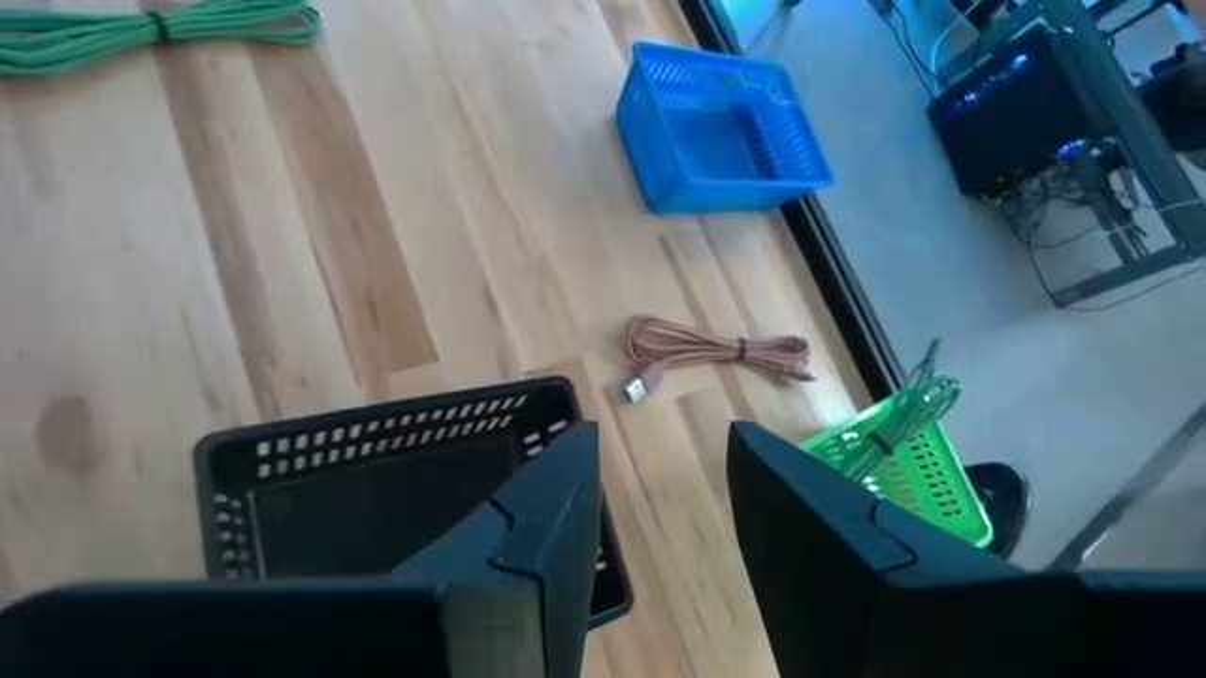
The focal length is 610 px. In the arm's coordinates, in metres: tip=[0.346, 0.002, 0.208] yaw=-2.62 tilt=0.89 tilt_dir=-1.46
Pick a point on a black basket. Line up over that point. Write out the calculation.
Black basket: pixel (315, 481)
Where the gripper would land: (430, 557)
Error right in the picture ≈ -0.057 m
Error up in the picture ≈ 0.029 m
Picture right, in the arm's axes = (cos(yaw), sin(yaw)) = (cos(-2.62), sin(-2.62)) = (-0.867, -0.498)
Picture up, in the arm's axes = (-sin(yaw), cos(yaw)) = (0.498, -0.867)
Move = error right · picture right + error up · picture up = -0.057 · (-0.867, -0.498) + 0.029 · (0.498, -0.867) = (0.064, 0.003) m
Target = tip + move = (0.346, 0.002) + (0.064, 0.003) = (0.410, 0.005) m
Distance to move = √(0.064² + 0.003²) = 0.064 m
Lined up before moving (within 0.02 m)? 0.064 ≥ 0.02, so no
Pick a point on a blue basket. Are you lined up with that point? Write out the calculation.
Blue basket: pixel (718, 138)
Where the gripper would land: (430, 557)
Error right in the picture ≈ 0.188 m
Error up in the picture ≈ 0.333 m
Picture right, in the arm's axes = (cos(yaw), sin(yaw)) = (cos(-2.62), sin(-2.62)) = (-0.867, -0.498)
Picture up, in the arm's axes = (-sin(yaw), cos(yaw)) = (0.498, -0.867)
Move = error right · picture right + error up · picture up = 0.188 · (-0.867, -0.498) + 0.333 · (0.498, -0.867) = (0.003, -0.382) m
Target = tip + move = (0.346, 0.002) + (0.003, -0.382) = (0.349, -0.380) m
Distance to move = √(0.003² + (-0.382)²) = 0.382 m
Lined up (within 0.02 m)? 0.382 ≥ 0.02, so no
